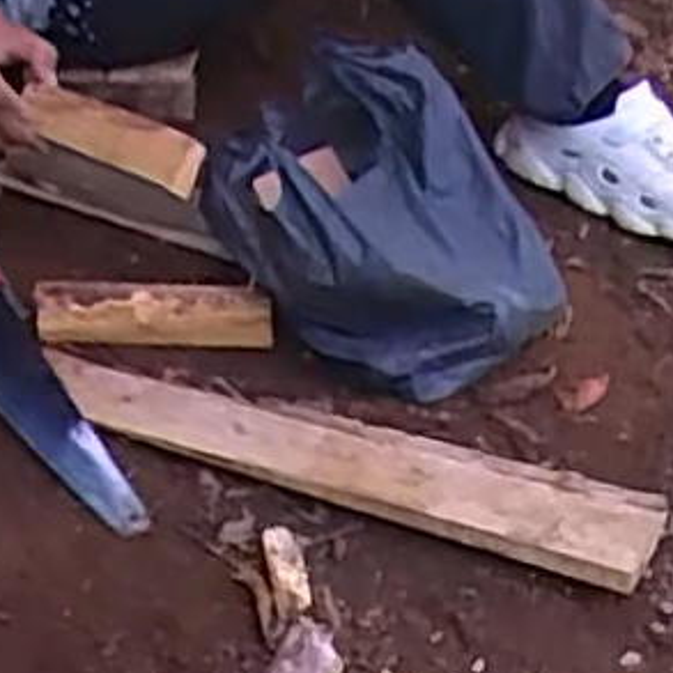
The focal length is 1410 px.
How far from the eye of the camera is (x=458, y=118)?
1178 mm

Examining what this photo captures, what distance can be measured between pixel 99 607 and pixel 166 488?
5.69 inches

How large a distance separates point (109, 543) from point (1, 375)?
219 mm

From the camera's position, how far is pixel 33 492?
1015 millimetres

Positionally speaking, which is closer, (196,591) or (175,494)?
(196,591)

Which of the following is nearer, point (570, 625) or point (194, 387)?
point (570, 625)

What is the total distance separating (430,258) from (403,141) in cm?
12.4

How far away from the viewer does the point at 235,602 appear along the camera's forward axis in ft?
2.98

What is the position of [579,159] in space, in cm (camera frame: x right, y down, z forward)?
(23.4, -16.9, 136.0)

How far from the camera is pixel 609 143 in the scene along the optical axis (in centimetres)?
132.8

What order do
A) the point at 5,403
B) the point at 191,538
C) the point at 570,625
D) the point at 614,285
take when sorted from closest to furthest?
1. the point at 570,625
2. the point at 191,538
3. the point at 5,403
4. the point at 614,285

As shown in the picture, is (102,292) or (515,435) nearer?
(515,435)

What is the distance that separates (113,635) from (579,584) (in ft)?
0.97

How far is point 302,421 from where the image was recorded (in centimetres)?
105.8

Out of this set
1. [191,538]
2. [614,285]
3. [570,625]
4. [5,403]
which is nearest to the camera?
[570,625]

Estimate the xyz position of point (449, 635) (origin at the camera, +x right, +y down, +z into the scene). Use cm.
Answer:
(7.2, 19.0, 88.7)

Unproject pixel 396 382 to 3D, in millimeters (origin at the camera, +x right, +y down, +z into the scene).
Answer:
(47, 37, 1110)

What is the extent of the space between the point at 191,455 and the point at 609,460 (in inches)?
12.05

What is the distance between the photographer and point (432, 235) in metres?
1.12

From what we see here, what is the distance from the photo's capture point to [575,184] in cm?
136.8

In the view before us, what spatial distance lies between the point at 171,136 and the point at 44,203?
0.29 meters

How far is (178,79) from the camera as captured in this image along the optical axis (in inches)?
58.76

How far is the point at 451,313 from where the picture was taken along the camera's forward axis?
1.06 meters
